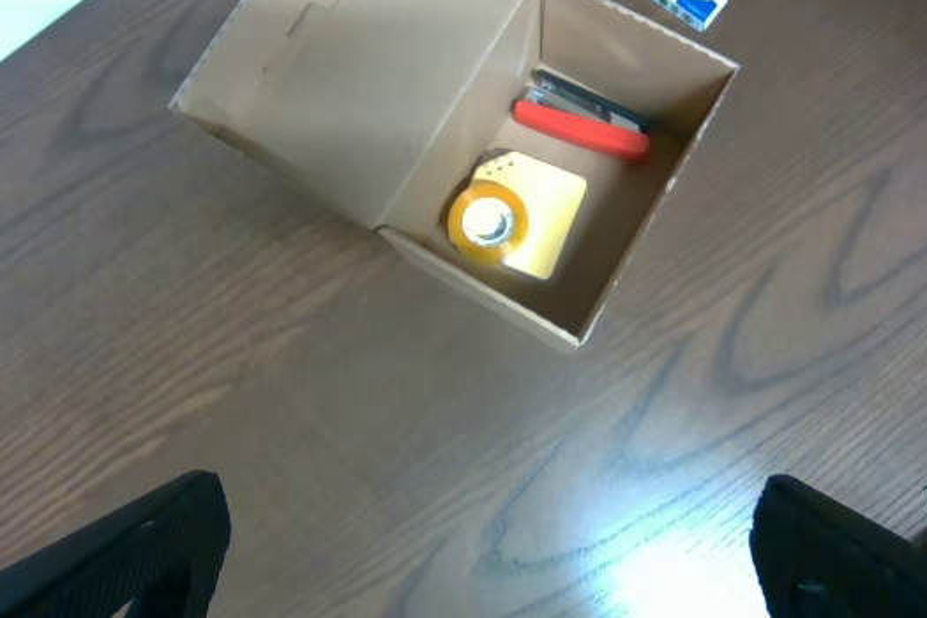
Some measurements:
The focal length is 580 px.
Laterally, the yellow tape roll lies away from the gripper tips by 0.003 metres to the right.
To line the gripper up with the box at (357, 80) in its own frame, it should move 0.079 metres to the left and 0.039 metres up.
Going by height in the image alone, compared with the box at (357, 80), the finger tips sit lower.
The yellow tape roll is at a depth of 0.403 metres.
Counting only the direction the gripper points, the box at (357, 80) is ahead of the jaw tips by 0.308 metres.
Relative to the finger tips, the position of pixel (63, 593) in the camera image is lower.
